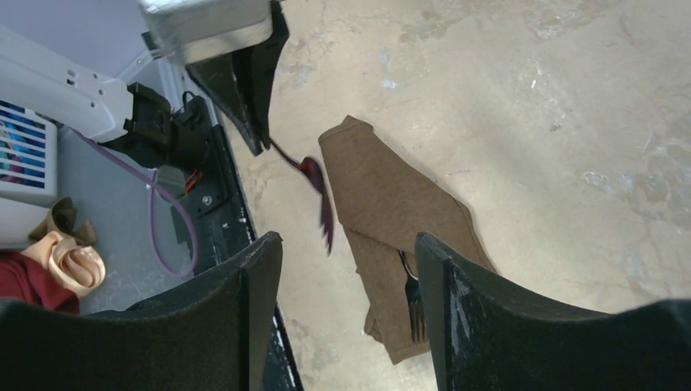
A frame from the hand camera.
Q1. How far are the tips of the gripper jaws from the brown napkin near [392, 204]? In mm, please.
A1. I'd put it at 221 millimeters.

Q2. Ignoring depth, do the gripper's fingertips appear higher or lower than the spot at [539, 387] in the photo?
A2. In the photo, the gripper's fingertips appear higher than the spot at [539, 387].

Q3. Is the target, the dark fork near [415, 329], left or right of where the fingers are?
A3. Looks like right.

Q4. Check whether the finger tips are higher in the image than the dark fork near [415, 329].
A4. Yes.

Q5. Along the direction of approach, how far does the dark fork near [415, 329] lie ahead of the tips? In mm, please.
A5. Looks like 31 millimeters.

